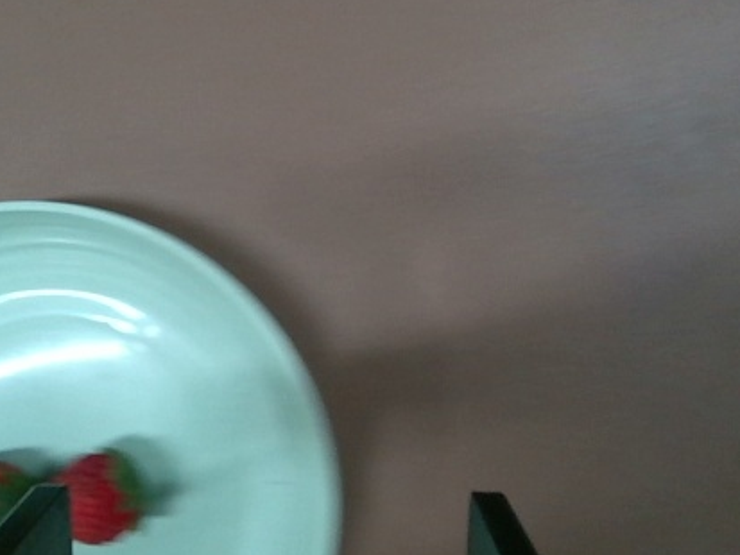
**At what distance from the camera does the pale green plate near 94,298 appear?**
Around 9.3 inches

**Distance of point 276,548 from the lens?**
Around 9.3 inches

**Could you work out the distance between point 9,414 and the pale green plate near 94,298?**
Around 2.1 inches

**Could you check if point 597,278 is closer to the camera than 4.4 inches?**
No

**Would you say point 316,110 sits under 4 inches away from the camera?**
No

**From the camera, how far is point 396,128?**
Around 9.7 inches

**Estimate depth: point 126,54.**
Around 9.4 inches

